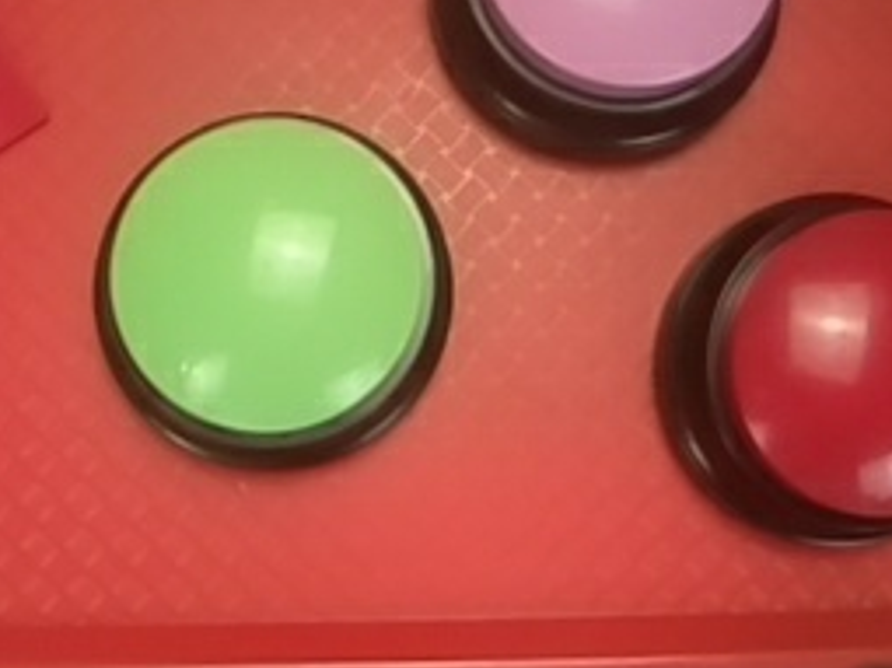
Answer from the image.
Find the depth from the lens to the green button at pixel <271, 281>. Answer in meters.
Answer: About 0.251 meters from the camera.
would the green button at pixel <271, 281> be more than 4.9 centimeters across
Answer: yes
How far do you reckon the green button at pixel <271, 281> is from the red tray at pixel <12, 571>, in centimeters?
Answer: approx 10.0 centimeters
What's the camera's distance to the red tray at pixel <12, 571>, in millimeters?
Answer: 284 millimeters or so.
